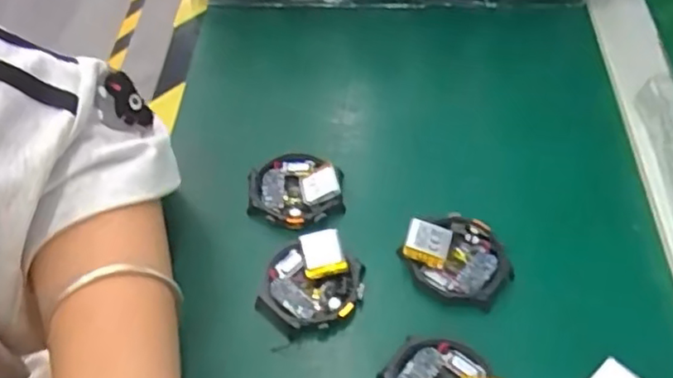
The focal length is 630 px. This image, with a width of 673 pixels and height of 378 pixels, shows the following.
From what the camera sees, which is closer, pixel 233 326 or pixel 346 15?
pixel 233 326

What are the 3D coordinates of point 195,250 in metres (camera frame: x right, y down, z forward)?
(-0.078, 0.034, 0.344)

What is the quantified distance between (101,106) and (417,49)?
260 mm

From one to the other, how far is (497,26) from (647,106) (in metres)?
0.122

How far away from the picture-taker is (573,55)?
0.445 m

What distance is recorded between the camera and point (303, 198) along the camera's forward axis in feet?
1.183

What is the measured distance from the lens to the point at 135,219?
0.287 meters

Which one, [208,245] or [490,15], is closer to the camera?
[208,245]

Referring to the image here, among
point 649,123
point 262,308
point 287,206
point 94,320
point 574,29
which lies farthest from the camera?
point 574,29

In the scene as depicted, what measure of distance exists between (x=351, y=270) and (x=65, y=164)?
146mm

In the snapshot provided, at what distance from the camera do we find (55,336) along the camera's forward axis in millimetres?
244

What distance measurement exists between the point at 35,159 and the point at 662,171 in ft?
1.083

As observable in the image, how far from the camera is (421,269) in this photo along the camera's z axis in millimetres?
326

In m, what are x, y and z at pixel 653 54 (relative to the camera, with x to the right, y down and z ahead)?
(0.223, -0.095, 0.461)

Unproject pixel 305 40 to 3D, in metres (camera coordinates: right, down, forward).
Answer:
(-0.024, -0.113, 0.479)

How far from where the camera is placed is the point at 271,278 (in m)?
0.322

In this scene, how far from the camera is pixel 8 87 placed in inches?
9.95

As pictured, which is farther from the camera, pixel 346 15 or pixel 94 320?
pixel 346 15

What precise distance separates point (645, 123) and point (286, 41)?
0.252 meters

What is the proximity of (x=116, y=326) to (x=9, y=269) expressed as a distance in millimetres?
52

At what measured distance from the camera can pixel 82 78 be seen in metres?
0.285

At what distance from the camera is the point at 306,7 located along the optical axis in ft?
1.541

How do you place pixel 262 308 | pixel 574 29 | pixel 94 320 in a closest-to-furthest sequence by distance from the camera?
pixel 94 320 < pixel 262 308 < pixel 574 29
